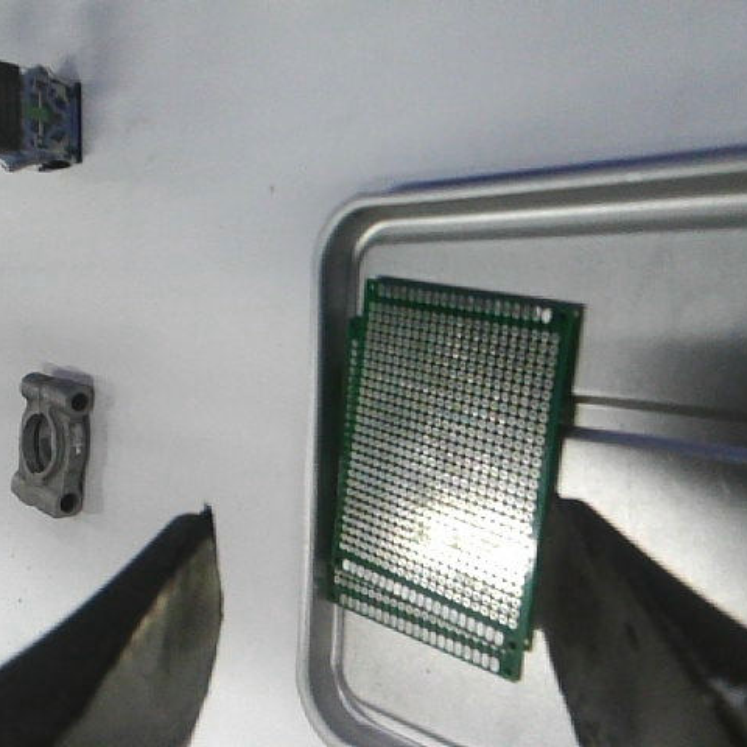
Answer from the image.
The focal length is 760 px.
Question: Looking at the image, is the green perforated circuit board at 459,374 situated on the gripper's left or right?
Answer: The answer is right.

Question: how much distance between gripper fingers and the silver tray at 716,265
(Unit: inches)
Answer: About 3.5 inches from the silver tray at 716,265.

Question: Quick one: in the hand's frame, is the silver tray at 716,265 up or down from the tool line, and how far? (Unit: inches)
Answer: It's 1.4 inches up.

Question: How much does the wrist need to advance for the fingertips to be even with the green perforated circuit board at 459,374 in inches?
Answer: 3.0 inches in the pointing direction.

